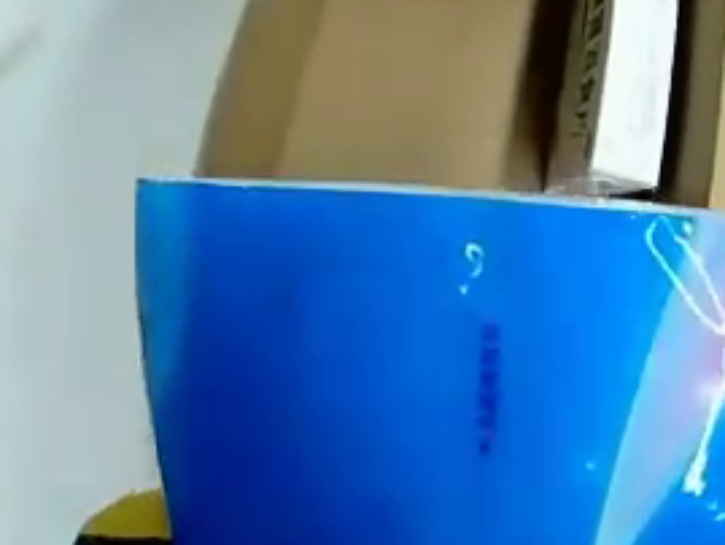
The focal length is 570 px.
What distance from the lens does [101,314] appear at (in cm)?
25.1

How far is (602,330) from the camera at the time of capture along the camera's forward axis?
6.0cm

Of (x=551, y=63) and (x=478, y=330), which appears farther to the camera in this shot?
(x=551, y=63)

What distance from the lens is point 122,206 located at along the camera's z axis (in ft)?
0.816

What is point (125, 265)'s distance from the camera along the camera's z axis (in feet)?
0.821

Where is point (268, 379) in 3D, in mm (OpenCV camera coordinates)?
(-11, 12, 65)

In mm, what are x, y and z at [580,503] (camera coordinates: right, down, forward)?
(25, 27, 59)

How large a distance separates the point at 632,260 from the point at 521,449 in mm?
25

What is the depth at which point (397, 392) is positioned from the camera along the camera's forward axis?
0.063 metres

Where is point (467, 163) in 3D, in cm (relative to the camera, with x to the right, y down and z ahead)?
(4.6, -4.9, 24.7)

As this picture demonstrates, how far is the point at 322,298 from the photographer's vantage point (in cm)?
6.5

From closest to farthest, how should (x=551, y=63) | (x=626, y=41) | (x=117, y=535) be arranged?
(x=117, y=535) → (x=626, y=41) → (x=551, y=63)

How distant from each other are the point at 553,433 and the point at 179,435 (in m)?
0.045

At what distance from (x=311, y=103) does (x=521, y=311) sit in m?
0.203

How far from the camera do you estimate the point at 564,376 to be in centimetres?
6.1

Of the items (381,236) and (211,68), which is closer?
(381,236)

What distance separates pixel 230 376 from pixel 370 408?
0.056 ft

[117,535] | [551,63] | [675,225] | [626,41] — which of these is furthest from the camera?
[551,63]

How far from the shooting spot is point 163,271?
6.9cm

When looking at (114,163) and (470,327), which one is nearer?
(470,327)

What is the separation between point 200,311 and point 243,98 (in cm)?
12.3

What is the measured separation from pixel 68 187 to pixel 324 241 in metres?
0.233

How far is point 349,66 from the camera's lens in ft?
0.799
